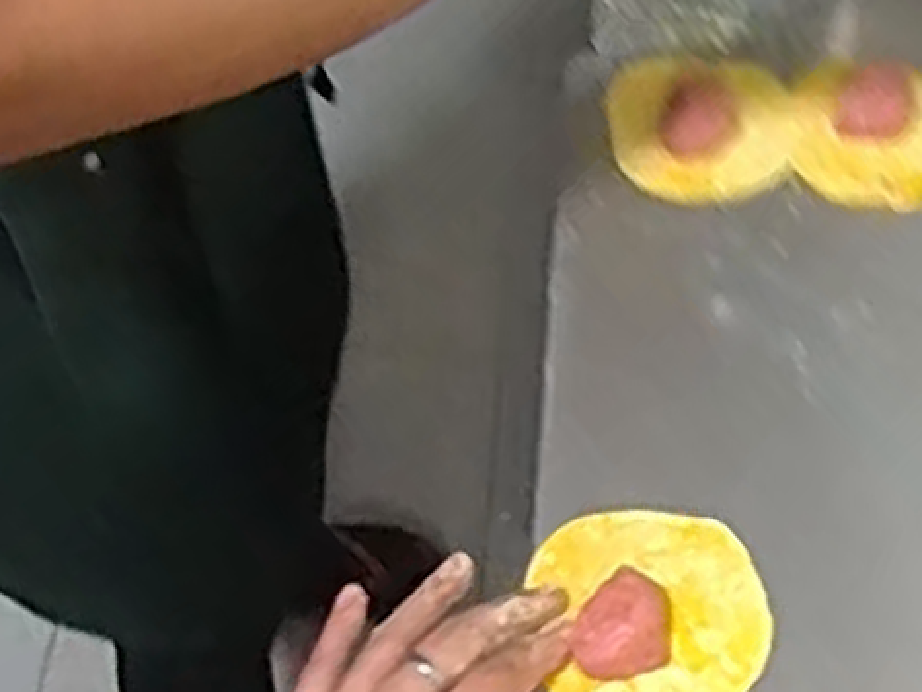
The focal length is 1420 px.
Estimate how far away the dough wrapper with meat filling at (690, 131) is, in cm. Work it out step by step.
Edge pixels: (606, 131), (800, 131)
True size: about 8.9 cm
Apparent size = 800 - 606 = 194 px
Depth = focal length * true size / apparent size = 1420 * 8.9 / 194 = 65.1 cm
